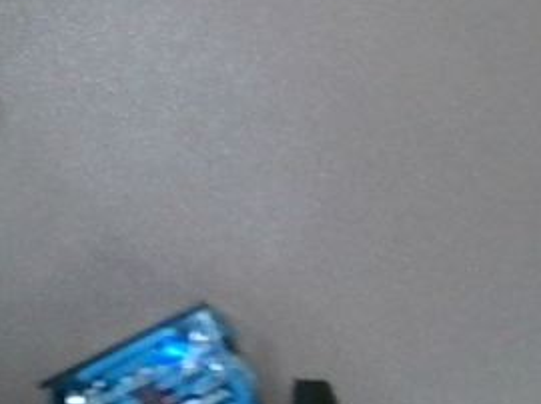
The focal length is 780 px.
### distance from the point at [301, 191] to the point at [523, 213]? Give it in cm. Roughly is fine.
5cm

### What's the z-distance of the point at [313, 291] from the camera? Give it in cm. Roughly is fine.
17cm

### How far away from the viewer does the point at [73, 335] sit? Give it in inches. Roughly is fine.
6in

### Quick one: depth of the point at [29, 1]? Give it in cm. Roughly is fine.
17cm

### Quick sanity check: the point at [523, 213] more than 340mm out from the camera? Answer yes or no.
no

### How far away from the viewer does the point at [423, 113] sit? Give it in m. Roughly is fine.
0.18m

